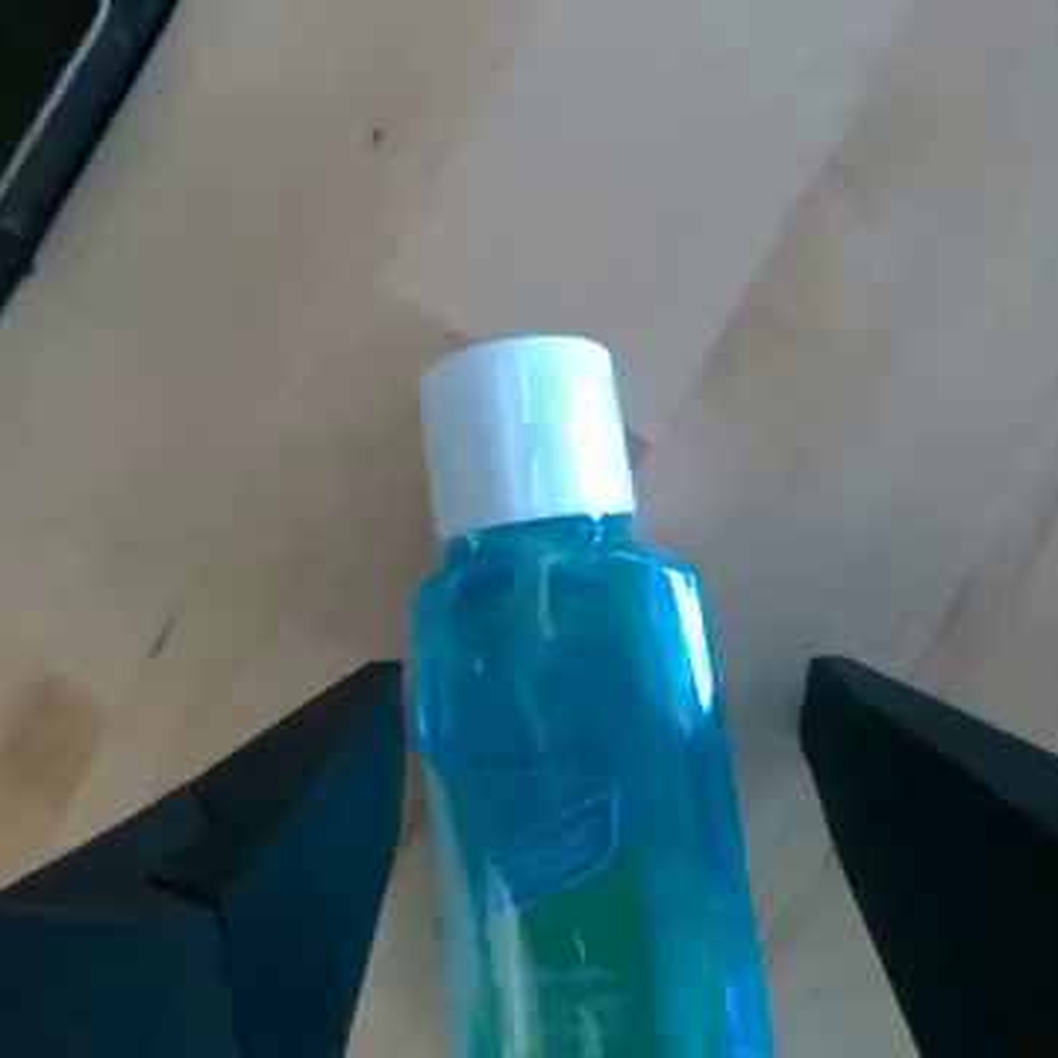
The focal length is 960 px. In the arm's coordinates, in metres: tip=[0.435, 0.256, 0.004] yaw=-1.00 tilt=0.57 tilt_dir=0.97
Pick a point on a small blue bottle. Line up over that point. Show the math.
Small blue bottle: pixel (603, 956)
Going straight down, the gripper lands at: (623, 685)
Error right in the picture ≈ 0.002 m
Error up in the picture ≈ -0.021 m
Picture right, in the arm's axes = (cos(yaw), sin(yaw)) = (cos(-1.00), sin(-1.00)) = (0.540, -0.841)
Picture up, in the arm's axes = (-sin(yaw), cos(yaw)) = (0.841, 0.540)
Move = error right × picture right + error up × picture up = 0.002 × (0.540, -0.841) + (-0.021) × (0.841, 0.540) = (-0.017, -0.013) m
Goal = tip + move = (0.435, 0.256) + (-0.017, -0.013) = (0.418, 0.243) m
Length of the move = √((-0.017)² + (-0.013)²) = 0.021 m
Lined up before moving (within 0.02 m)? 0.021 ≥ 0.02, so no
